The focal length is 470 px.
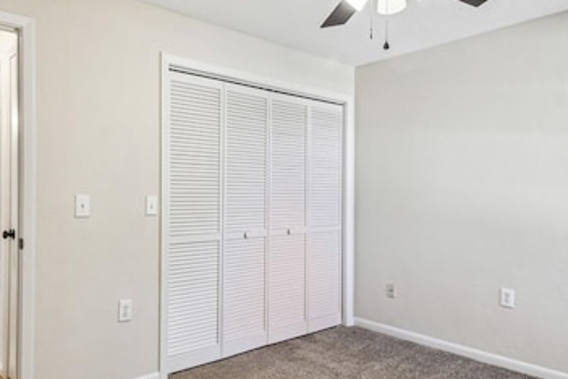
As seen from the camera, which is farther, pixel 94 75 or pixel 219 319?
pixel 219 319

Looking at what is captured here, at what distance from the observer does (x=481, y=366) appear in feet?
10.5

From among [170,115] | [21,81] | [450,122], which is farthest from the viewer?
[450,122]

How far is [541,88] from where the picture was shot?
10.1 feet

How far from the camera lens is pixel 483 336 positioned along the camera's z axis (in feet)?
10.9

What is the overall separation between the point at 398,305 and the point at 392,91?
1738 millimetres

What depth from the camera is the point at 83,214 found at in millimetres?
2490

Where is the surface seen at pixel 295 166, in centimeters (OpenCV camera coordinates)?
(8, -19, 372)

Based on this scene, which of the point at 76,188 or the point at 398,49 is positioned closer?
the point at 76,188

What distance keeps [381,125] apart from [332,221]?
90 centimetres

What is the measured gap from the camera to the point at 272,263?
3.54 metres

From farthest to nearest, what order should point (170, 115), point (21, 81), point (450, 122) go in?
point (450, 122)
point (170, 115)
point (21, 81)

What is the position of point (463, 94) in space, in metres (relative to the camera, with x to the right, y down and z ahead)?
(1.29, -0.68, 3.44)

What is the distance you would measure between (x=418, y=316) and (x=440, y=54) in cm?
201

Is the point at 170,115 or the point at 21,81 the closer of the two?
the point at 21,81

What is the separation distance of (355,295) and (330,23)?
8.33 ft

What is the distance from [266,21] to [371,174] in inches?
63.2

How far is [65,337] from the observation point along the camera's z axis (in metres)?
2.43

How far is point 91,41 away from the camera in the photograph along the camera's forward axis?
2531 millimetres

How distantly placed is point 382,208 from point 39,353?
2708mm

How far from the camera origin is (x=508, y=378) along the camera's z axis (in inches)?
119

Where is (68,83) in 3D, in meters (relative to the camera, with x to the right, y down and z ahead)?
(-1.15, -0.56, 2.44)

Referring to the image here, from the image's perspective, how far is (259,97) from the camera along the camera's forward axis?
345 cm
